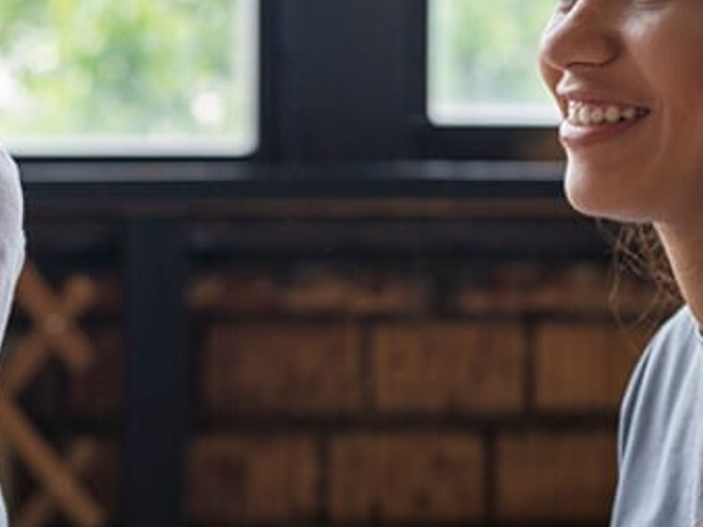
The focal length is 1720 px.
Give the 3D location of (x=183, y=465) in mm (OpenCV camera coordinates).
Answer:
(-248, 299, 2549)

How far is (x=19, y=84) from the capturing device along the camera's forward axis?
242 centimetres

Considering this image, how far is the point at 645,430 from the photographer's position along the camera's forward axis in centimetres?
130

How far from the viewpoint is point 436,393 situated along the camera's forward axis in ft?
8.61

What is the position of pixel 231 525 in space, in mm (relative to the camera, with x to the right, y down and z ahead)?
(-181, 395, 2607)

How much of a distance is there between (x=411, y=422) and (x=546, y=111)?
1.73 feet

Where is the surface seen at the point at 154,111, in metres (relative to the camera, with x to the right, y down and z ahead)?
(-0.30, -0.23, 2.57)

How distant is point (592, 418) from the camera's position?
2.67 metres

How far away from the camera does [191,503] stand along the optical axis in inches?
102

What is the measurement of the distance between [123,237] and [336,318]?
13.6 inches

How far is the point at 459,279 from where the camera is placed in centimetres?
263

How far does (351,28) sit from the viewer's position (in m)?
2.60

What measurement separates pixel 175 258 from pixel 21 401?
1.04 feet

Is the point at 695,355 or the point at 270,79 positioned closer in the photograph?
the point at 695,355

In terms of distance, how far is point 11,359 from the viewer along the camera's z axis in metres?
2.51

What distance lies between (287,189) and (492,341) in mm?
394

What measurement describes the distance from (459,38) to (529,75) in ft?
0.41

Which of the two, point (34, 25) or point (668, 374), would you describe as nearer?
point (668, 374)

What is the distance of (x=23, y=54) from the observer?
2.43 meters

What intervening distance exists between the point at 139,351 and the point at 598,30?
1.52 meters

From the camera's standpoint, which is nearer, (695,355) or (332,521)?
(695,355)
